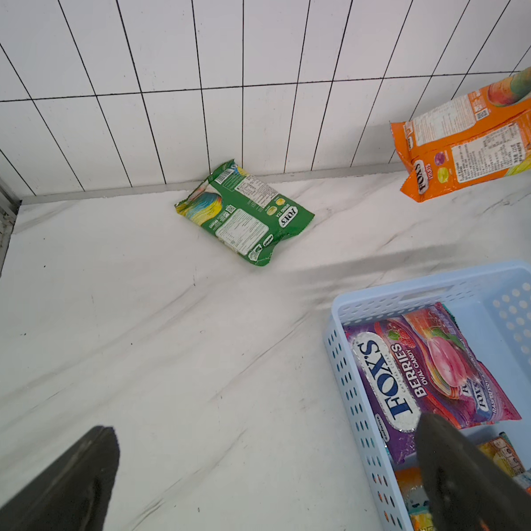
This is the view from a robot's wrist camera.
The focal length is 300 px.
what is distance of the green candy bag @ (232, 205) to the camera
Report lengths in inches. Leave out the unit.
17.9
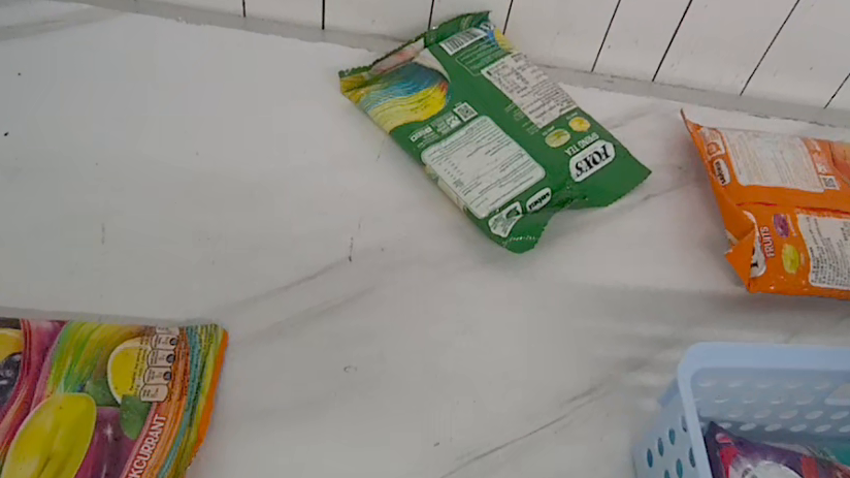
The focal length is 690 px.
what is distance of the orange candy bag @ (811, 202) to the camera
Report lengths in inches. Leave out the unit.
18.1
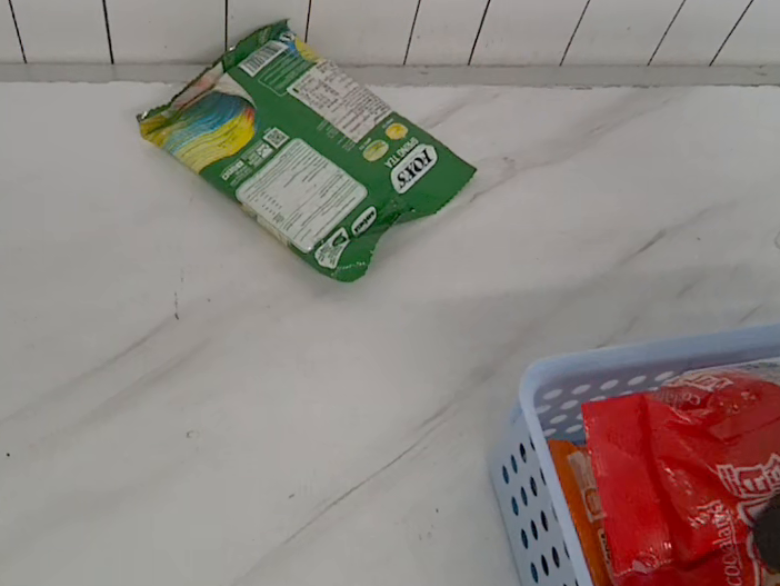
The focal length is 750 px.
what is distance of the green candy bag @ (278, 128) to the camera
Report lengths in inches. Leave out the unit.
18.4
